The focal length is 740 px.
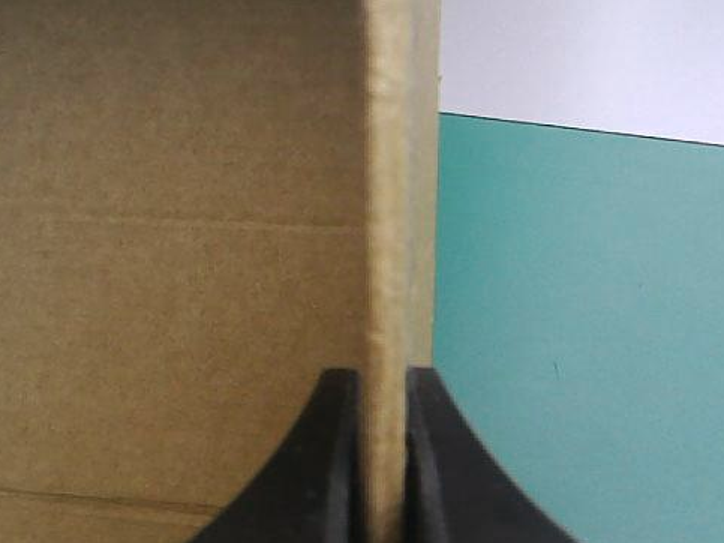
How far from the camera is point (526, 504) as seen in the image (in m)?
0.082

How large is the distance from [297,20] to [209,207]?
1.97 inches

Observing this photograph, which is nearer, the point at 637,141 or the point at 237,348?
the point at 237,348

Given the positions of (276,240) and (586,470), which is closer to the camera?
(276,240)

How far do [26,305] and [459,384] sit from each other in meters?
0.378

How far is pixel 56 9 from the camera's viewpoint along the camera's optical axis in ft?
0.575

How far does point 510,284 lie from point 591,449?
5.16 inches

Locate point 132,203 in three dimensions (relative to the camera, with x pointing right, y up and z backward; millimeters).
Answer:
(-56, 17, -181)

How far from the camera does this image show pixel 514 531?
0.076 m

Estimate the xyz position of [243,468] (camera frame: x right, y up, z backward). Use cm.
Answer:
(-3.0, -4.9, -18.9)

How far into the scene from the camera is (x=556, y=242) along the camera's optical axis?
0.566 metres

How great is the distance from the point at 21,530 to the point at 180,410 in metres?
0.051

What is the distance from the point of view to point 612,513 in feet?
1.525

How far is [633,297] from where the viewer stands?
1.740ft

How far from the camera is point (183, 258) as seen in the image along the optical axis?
0.183m

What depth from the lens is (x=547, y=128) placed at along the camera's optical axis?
62.3 centimetres

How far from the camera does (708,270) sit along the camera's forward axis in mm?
530

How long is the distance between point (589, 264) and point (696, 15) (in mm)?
280

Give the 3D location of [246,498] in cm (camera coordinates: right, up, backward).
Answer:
(-1.2, -2.4, -8.2)

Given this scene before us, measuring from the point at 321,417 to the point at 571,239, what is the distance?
49.5cm

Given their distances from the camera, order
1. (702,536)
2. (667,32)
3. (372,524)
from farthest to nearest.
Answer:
1. (667,32)
2. (702,536)
3. (372,524)

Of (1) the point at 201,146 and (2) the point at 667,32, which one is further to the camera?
(2) the point at 667,32

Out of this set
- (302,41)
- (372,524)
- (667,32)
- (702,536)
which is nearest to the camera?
(372,524)
